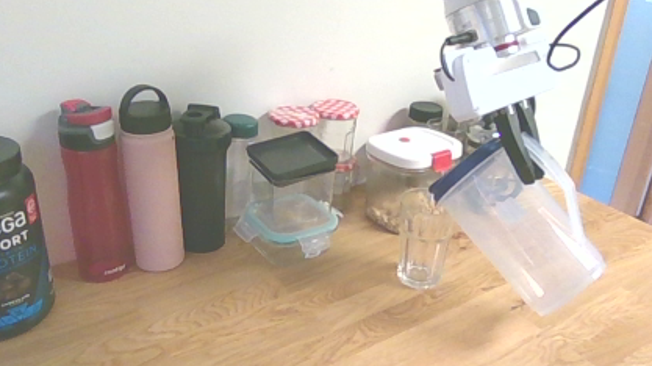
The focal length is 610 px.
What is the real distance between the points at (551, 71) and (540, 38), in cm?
4.7
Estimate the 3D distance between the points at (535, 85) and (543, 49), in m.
0.056
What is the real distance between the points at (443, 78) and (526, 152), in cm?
14.2
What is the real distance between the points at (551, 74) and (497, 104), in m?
0.130
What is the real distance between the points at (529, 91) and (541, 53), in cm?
6.6
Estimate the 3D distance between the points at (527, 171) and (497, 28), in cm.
17.5
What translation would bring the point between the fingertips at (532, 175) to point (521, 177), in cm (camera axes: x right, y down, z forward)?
-1.4, 0.2, -0.1
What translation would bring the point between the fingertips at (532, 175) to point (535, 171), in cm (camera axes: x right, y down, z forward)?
-0.1, -0.5, -1.4
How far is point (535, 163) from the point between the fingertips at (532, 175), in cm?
1.6
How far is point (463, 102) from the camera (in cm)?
68.0
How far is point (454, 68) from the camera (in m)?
0.682
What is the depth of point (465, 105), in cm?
67.9
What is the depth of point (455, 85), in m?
0.683
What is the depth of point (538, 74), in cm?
76.9
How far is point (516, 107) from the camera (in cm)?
74.1
